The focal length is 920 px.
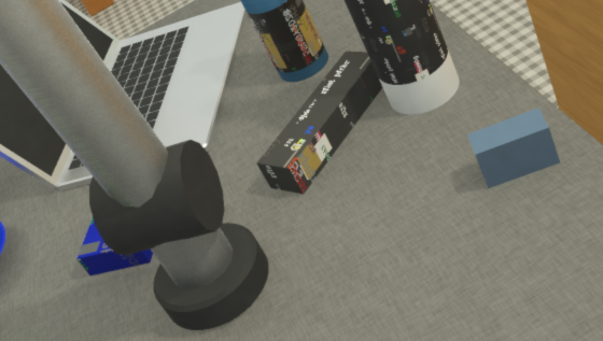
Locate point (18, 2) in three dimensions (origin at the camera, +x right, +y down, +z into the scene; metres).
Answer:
(-0.196, -0.116, 0.628)

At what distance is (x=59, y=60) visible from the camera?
2.176 feet

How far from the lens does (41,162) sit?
1.110 metres

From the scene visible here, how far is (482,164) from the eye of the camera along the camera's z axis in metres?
0.810

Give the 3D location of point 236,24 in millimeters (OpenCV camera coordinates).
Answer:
(-87, -196, 1227)

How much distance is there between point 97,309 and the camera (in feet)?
3.025

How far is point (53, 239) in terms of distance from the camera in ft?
3.432

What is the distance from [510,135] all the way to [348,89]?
8.37 inches

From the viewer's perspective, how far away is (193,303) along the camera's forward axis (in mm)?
817

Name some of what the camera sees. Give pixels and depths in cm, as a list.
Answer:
- block (514, 147): 80.2 cm
- bottle (279, 14): 102.6 cm

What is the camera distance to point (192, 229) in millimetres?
771

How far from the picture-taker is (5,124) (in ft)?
3.621

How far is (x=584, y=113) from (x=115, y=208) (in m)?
1.057
